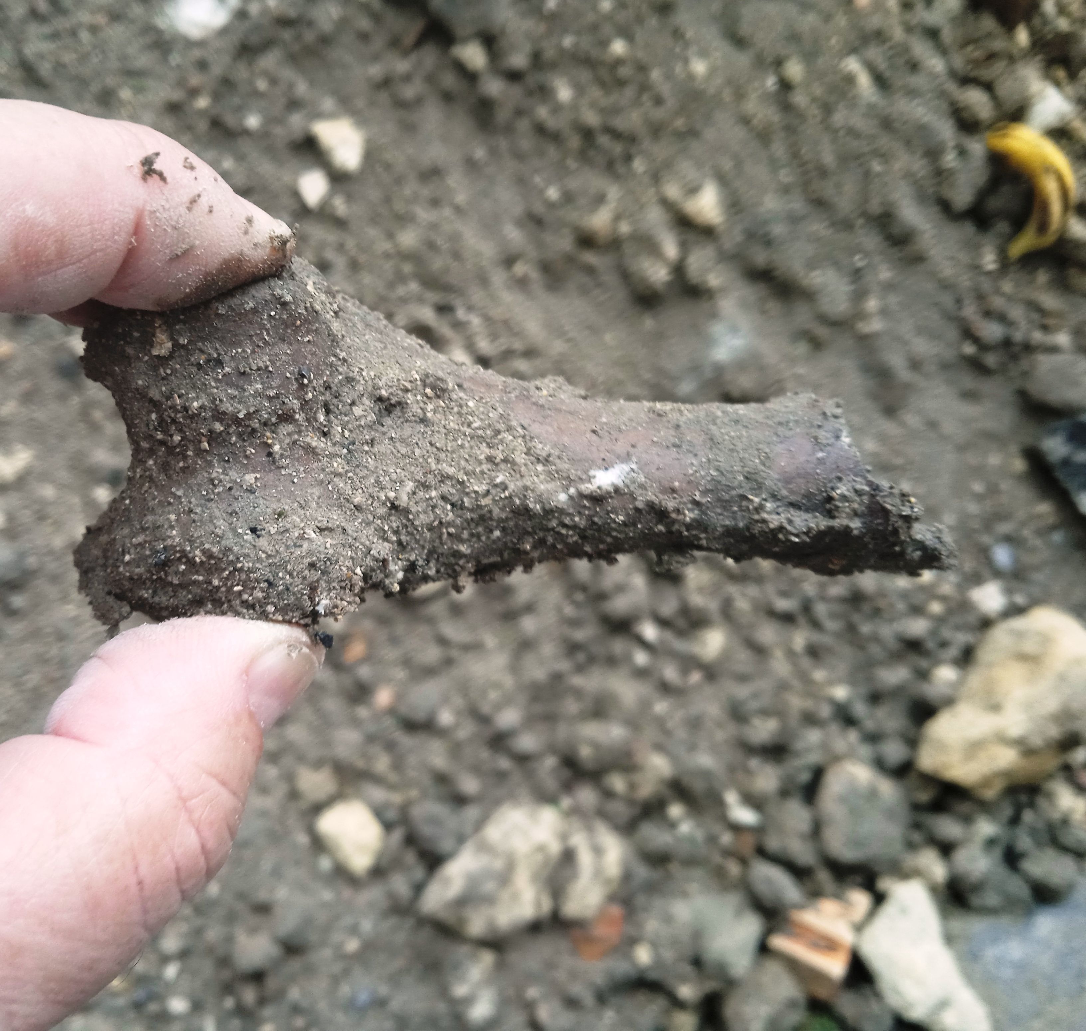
Set the gripper width for the dark stone at (861, 816): how wide is it? I need it in m. A rough figure will do. Tell me briefly.
Just about 0.03 m.
Does the tan rock at (818, 945) fit in 0.06 m of space side to side? Return a boolean.
True
how wide is the light colored pebble at (351, 835), more than 0.04 m? Return a boolean.
False
At what distance from the camera does the yellow curved object at (1043, 181) appear? I need it in m. A rough figure will do. Tell me briefly.
0.43 m from the camera.
